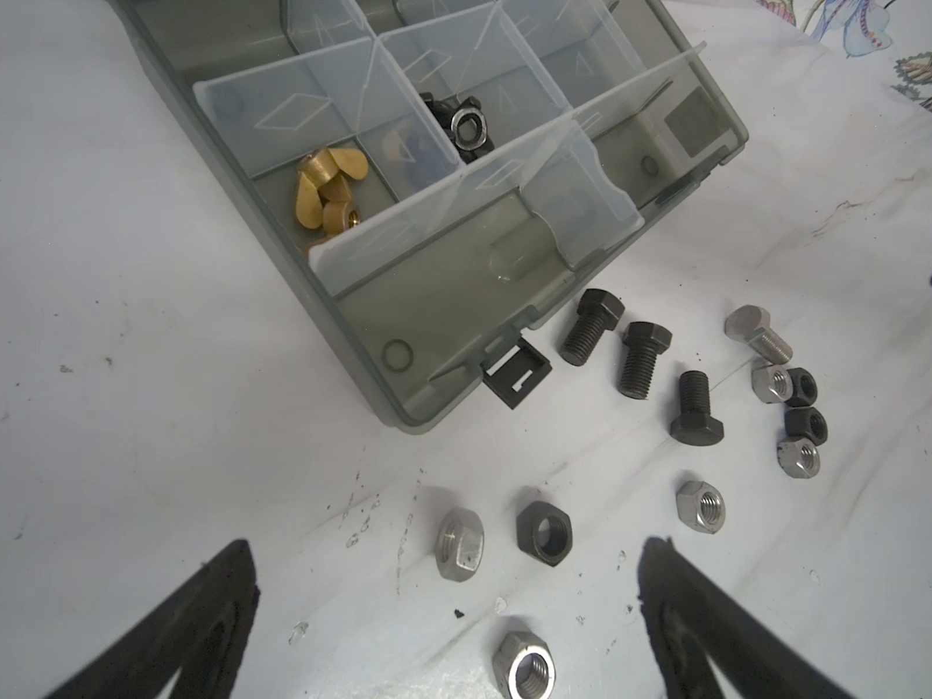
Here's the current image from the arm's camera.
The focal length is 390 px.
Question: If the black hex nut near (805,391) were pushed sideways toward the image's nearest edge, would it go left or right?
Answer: right

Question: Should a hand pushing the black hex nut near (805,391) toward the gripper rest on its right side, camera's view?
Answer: yes

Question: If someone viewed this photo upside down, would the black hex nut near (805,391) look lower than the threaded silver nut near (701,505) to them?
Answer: yes

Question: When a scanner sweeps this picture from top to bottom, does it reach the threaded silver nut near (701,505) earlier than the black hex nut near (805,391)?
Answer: no

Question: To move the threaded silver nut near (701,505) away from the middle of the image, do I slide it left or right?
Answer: right

